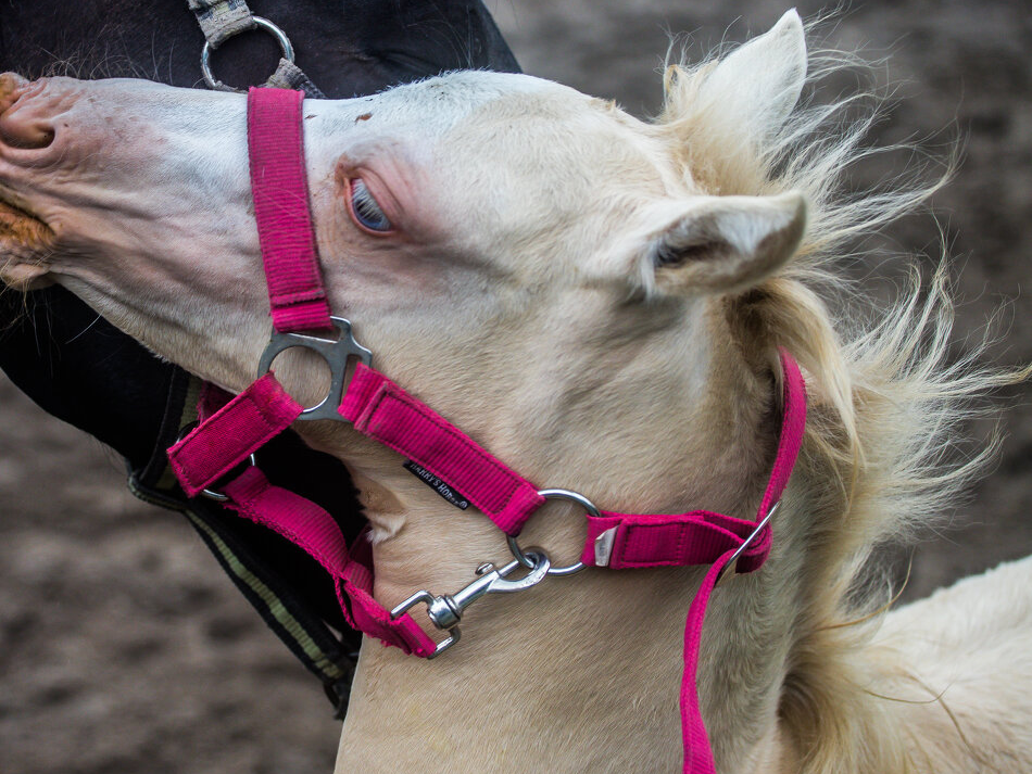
how far away is the surface at column 556, row 587 from the metal ring on gray halter at column 254, row 25
Report lengths in cm. Round it.
Answer: 32 cm
What depth would a depth sensor at the camera report for the metal ring on gray halter at column 254, row 25 (cm)? Round it.
Answer: 81 cm
Please determine how far apart the surface at column 456, row 140 and the surface at column 553, row 303 are. Report lengths in cm. Round it.
Answer: 9 cm
Need depth of the surface at column 556, row 587 from the camera. Report lengths in cm. Round it.
Answer: 74 cm
Estimate how far from the lens the surface at column 456, row 140 is. Report lengths in cm. Round it.
Answer: 73 cm
Give me the range from the camera to the surface at column 553, row 303. Report lengths in cm. Round it.
Answer: 71 cm
what is distance of the surface at column 127, row 198 to the camera
Report lengths in cm. Round it.
Answer: 74 cm
